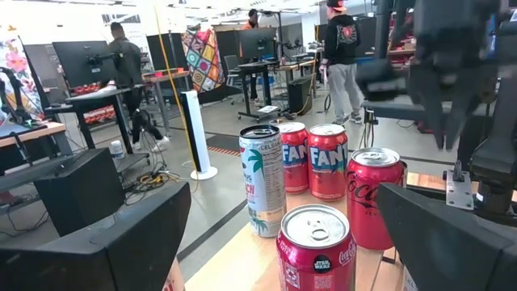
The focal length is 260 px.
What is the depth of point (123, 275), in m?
0.06
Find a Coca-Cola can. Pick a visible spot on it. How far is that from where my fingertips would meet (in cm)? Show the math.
Where the fingertips would meet: at (285, 193), depth ≈ 11.0 cm
Coca-Cola can: at (315, 250), depth ≈ 19.2 cm
Forward = object depth − fingertip depth = 19.2 − 11.0 = 8.2 cm
Right of the fingertips ≈ 3.0 cm
Down from the fingertips ≈ 5.6 cm
Distance = √(forward² + right² + down²) = √(8.2² + 3.0² + 5.6²) = 10.4 cm
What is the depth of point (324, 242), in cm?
19.3
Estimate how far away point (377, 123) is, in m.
1.14
